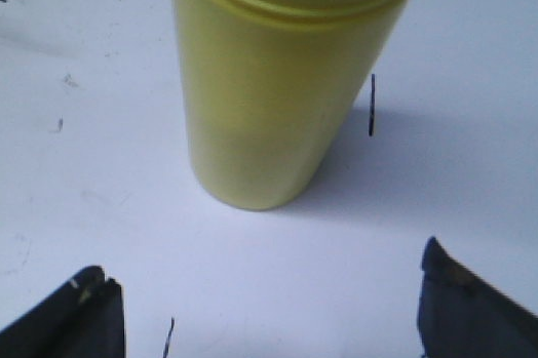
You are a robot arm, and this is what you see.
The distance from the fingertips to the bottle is 2.5 inches.
